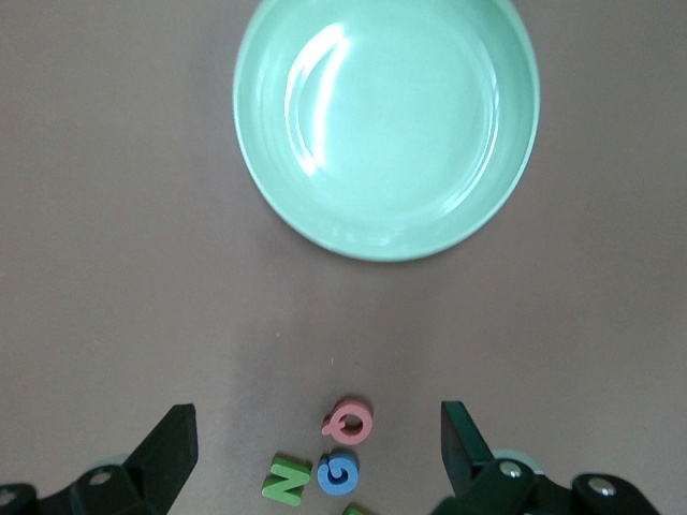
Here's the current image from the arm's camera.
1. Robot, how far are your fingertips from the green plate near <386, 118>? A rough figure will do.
Around 204 mm to the green plate near <386, 118>.
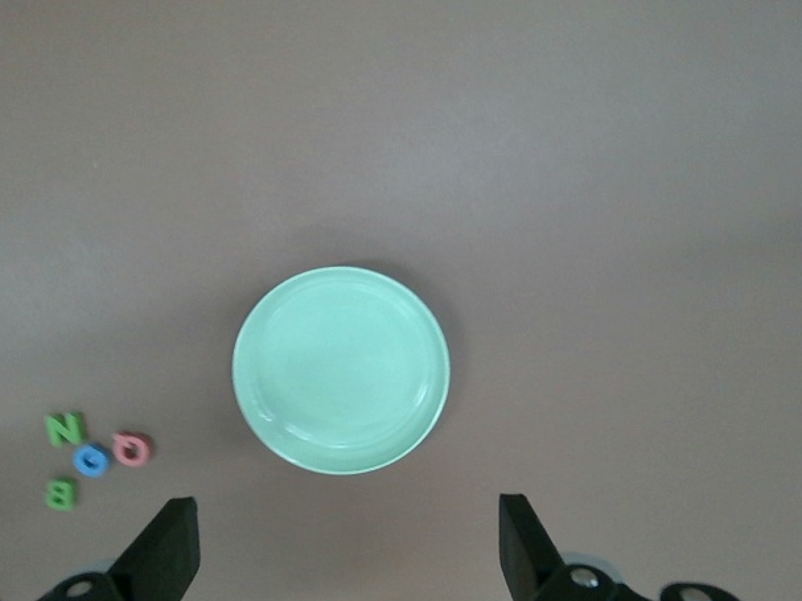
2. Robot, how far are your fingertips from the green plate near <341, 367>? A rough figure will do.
Around 330 mm to the green plate near <341, 367>.
